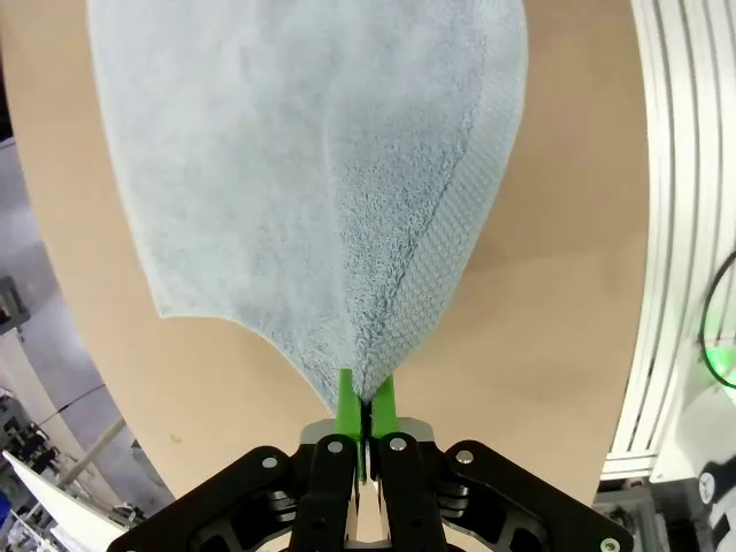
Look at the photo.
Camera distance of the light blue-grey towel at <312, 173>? Estimated at 25.4 cm.
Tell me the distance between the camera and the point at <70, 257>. Its depth is about 38.8 cm.
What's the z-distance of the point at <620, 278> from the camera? 24.3 cm from the camera.
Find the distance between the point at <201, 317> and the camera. The depth is 36.1 cm.
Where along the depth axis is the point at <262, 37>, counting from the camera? I'd estimate 22.3 cm.
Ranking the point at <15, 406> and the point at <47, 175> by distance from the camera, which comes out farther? The point at <15, 406>.
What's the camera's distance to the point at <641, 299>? About 24.5 cm.
